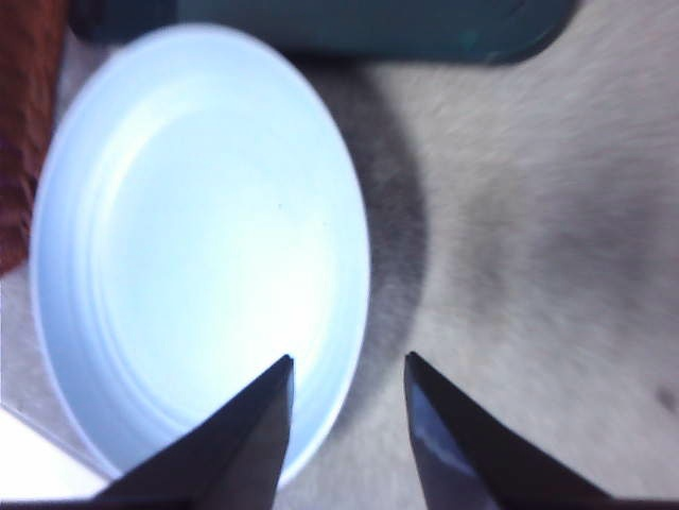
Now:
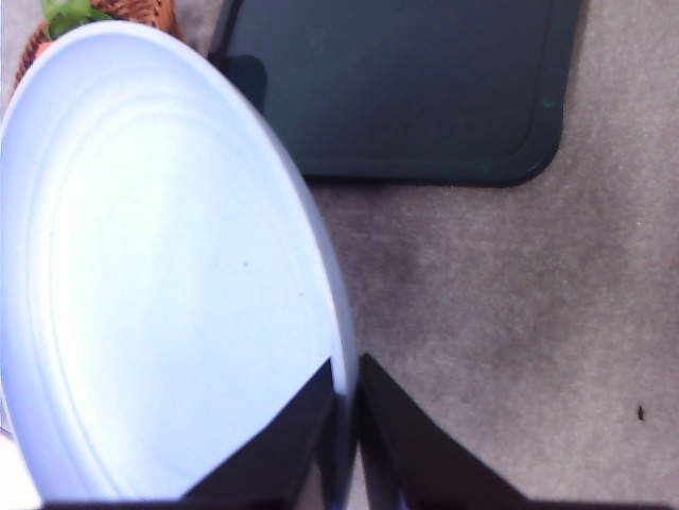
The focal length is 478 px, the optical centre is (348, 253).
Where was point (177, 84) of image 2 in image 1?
out of view
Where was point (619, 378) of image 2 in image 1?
[638, 348]
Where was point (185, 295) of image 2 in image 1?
out of view
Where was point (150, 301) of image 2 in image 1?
out of view
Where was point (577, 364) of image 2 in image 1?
[582, 326]
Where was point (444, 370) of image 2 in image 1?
[405, 322]
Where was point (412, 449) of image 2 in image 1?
on the gripper
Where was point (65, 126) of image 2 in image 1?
out of view
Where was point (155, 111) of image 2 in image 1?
out of view
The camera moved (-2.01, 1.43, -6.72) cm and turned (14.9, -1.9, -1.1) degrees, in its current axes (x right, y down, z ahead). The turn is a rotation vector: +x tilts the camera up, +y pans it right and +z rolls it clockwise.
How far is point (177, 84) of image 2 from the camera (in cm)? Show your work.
In image 1: out of view, so can't triangulate
Depth ≈ 14.1 cm
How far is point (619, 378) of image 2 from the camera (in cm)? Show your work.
In image 1: (638, 348)
Lens distortion: small
Corrected for the turn = (638, 348) rotated by (-14.9, 1.9, 1.1) degrees = (686, 498)
Parallax in y = 498 − 378 = 120 px
Pixels from centre = 498 − 253 = 245 px
Depth = (focal length × move down − pixels from centre × move ahead) ÷ parallax = (478 × 1.43 − 245 × (-6.72)) ÷ 120 = (683.54 − (-1646.4)) ÷ 120 = 2329.94 ÷ 120 = 19.4 cm
